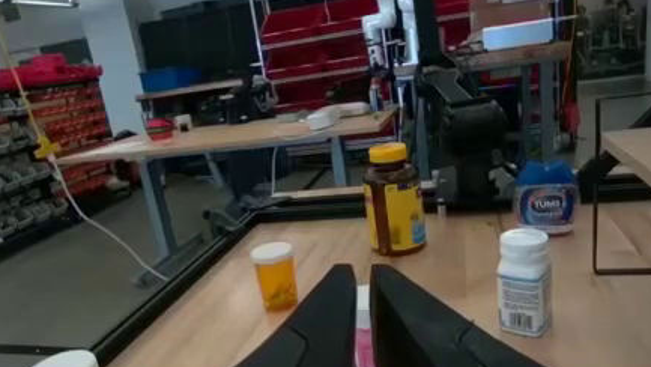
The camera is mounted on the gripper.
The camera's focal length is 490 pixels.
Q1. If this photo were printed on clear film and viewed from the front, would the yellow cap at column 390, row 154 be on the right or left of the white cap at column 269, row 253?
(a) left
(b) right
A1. b

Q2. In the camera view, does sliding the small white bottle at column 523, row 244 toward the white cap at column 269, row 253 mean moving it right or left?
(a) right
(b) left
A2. b

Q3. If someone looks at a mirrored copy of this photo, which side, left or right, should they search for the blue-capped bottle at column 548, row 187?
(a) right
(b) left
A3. b

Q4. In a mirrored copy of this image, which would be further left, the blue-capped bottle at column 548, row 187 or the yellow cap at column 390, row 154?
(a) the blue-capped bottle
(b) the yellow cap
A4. a

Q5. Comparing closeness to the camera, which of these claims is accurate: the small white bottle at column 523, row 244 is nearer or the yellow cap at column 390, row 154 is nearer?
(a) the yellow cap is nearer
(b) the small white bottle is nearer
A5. b

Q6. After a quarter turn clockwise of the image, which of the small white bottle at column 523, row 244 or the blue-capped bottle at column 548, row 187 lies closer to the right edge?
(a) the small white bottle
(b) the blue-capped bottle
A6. b

